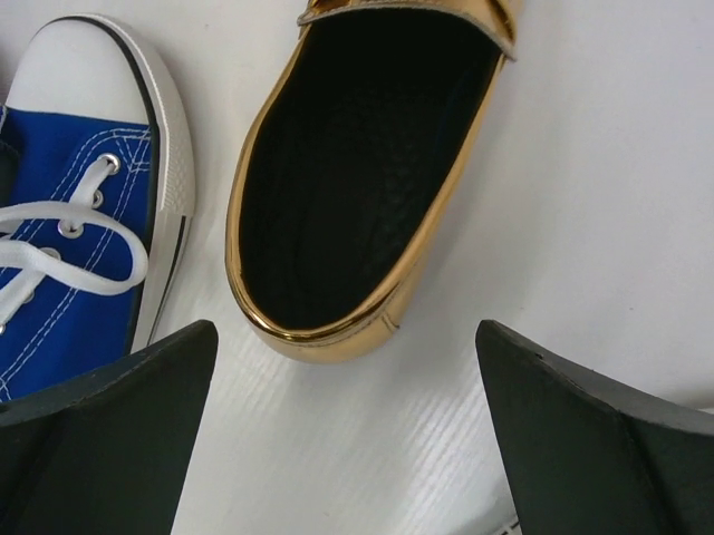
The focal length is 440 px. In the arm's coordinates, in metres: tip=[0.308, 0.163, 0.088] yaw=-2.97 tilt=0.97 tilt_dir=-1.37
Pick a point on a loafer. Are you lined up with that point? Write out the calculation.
Loafer: at (363, 133)
Spot straight below the gripper: (345, 330)
Gap right in the image ≈ 0.004 m
Gap up in the image ≈ 0.094 m
Image right, in the arm's axes = (cos(yaw), sin(yaw)) = (cos(-2.97), sin(-2.97)) = (-0.985, -0.171)
Image up, in the arm's axes = (-sin(yaw), cos(yaw)) = (0.171, -0.985)
Move = gap right × image right + gap up × image up = 0.004 × (-0.985, -0.171) + 0.094 × (0.171, -0.985) = (0.012, -0.093) m
Target = tip + move = (0.308, 0.163) + (0.012, -0.093) = (0.320, 0.070) m
Distance to move = √(0.012² + (-0.093)²) = 0.094 m
Lined up (within 0.02 m)? 0.094 ≥ 0.02, so no
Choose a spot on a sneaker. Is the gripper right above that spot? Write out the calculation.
Sneaker: at (97, 161)
Spot straight below the gripper: (345, 330)
Gap right in the image ≈ -0.110 m
Gap up in the image ≈ 0.072 m
Image right, in the arm's axes = (cos(yaw), sin(yaw)) = (cos(-2.97), sin(-2.97)) = (-0.985, -0.171)
Image up, in the arm's axes = (-sin(yaw), cos(yaw)) = (0.171, -0.985)
Move = gap right × image right + gap up × image up = -0.110 × (-0.985, -0.171) + 0.072 × (0.171, -0.985) = (0.121, -0.052) m
Target = tip + move = (0.308, 0.163) + (0.121, -0.052) = (0.429, 0.111) m
Distance to move = √(0.121² + (-0.052)²) = 0.132 m
Lined up (within 0.02 m)? 0.132 ≥ 0.02, so no
